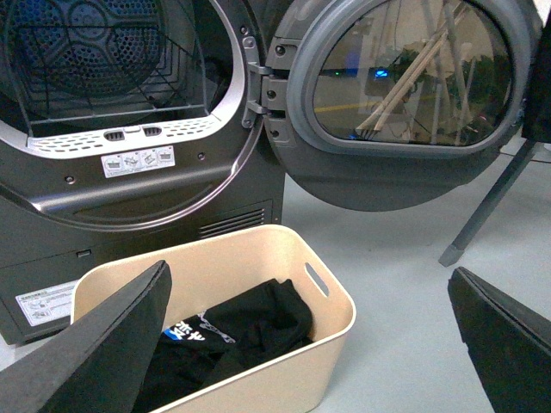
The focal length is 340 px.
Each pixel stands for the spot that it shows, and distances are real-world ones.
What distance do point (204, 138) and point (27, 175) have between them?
27.8 centimetres

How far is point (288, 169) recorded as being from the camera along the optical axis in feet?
2.10

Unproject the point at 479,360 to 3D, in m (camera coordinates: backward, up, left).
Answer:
(-0.087, -0.038, -0.052)

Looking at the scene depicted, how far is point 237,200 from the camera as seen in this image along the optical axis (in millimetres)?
696

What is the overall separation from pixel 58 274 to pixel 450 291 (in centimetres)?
65.5

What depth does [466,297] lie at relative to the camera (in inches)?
3.64

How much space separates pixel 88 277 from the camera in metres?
0.50

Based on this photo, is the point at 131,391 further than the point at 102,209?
No

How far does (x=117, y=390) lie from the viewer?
0.07m

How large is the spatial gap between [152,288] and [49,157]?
0.54 m

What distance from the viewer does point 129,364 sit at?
0.260 feet

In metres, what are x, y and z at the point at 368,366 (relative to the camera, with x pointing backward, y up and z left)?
(-0.603, -0.273, -0.165)

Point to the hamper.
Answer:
(289,373)

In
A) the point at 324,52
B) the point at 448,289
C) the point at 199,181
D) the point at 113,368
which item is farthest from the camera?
the point at 199,181

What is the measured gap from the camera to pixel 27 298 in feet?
1.89

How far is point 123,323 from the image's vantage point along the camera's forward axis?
0.245ft

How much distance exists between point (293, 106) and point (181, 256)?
312 millimetres

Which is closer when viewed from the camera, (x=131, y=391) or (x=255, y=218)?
(x=131, y=391)
